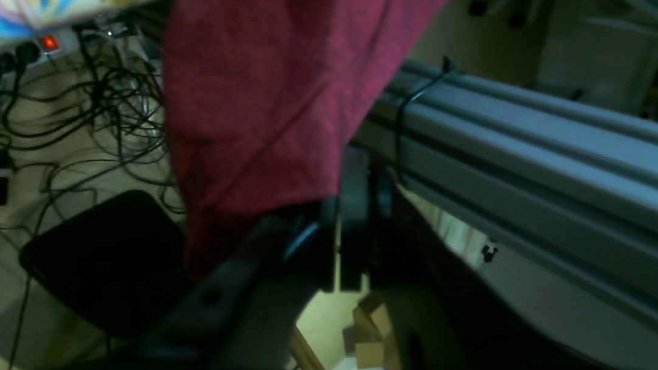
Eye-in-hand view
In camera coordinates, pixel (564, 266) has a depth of 15.5 cm.
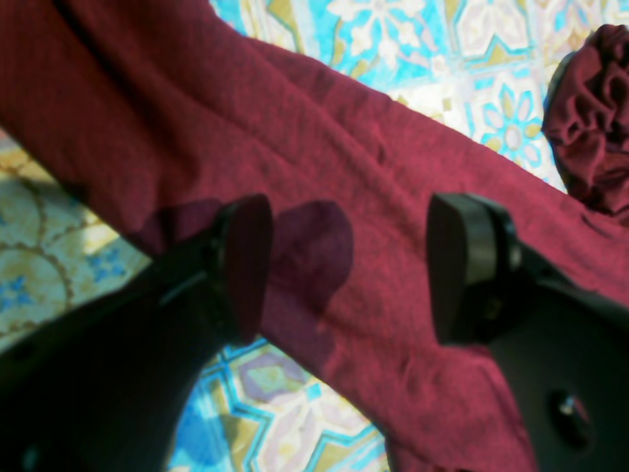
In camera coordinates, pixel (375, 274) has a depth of 17.1 cm.
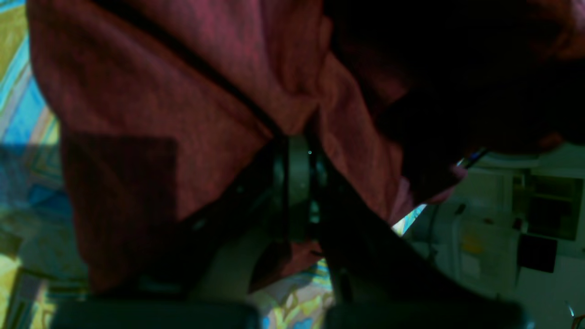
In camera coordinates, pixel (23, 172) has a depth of 6.4 cm.
